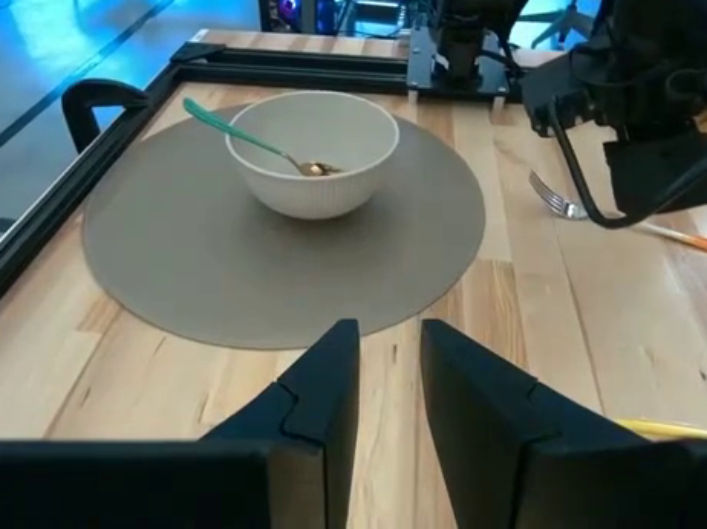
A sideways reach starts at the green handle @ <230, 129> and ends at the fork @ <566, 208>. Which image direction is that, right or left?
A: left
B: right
B

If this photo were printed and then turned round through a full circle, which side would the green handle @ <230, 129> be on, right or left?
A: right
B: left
B

